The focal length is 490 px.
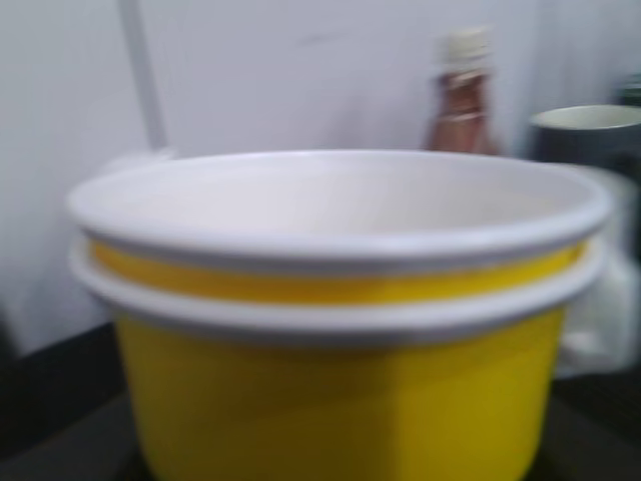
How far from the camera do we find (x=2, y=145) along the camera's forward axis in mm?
332

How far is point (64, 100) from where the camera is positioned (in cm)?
34.0

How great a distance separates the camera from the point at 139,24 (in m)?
0.35

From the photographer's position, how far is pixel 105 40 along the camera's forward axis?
34.1 centimetres
